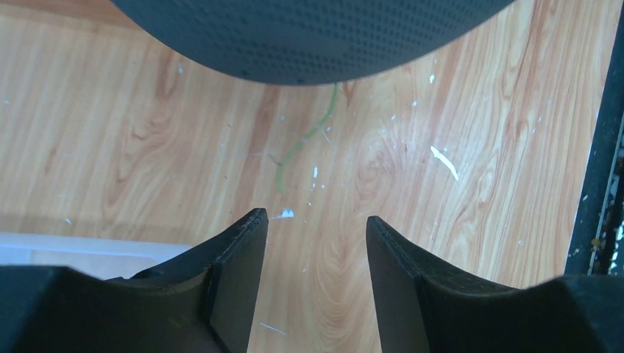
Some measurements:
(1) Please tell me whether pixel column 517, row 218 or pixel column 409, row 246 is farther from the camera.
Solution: pixel column 517, row 218
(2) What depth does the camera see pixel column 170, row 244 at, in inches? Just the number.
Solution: 10.5
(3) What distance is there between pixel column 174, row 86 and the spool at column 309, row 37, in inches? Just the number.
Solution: 7.9
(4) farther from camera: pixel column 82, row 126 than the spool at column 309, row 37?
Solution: Yes
